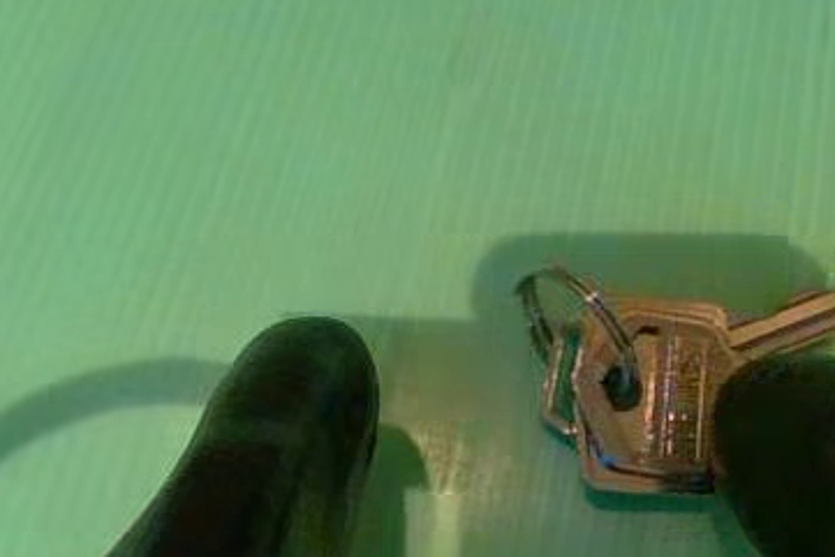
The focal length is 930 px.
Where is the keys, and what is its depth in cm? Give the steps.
Location: (667, 382)
Edges: (709, 489), (711, 304)
Size in the image = √((711 − 709)² + (489 − 304)²) = 185 px
Actual size ≈ 2.2 cm
Depth = focal length × actual size ÷ size in the image = 930 × 2.2 ÷ 185 = 11.1 cm
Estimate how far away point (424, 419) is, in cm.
11.3
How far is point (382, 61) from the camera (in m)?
0.134
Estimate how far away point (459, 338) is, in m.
0.117
